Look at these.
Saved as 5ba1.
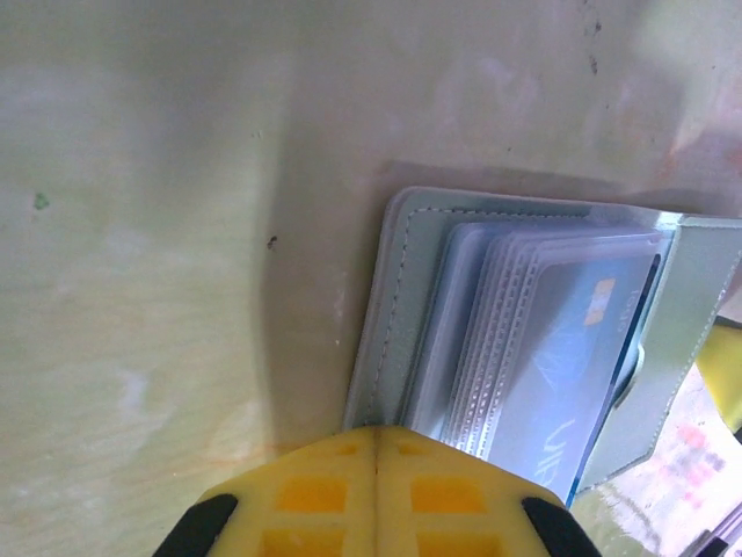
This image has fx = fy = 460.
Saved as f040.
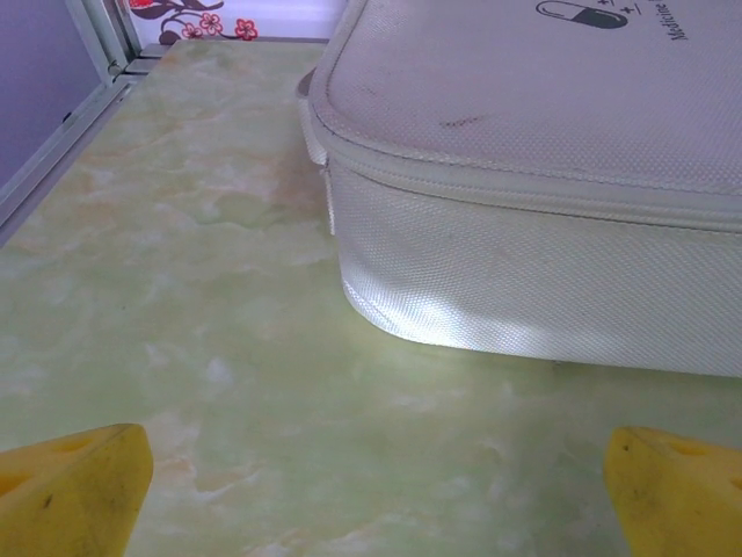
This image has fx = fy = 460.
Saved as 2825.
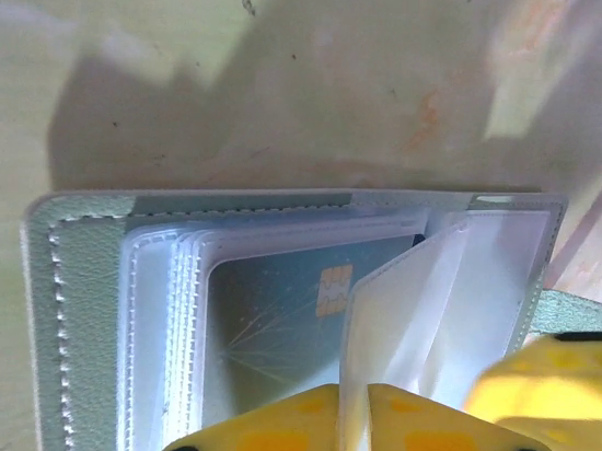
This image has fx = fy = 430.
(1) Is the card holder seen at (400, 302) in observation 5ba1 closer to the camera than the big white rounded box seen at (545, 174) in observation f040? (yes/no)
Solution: Yes.
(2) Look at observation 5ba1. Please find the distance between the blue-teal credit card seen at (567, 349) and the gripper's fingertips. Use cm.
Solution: 4.8
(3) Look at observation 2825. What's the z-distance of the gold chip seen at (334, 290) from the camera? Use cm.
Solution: 9.2
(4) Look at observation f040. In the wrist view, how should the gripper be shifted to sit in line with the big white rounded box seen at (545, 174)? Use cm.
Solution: right 4.5, then up 3.7
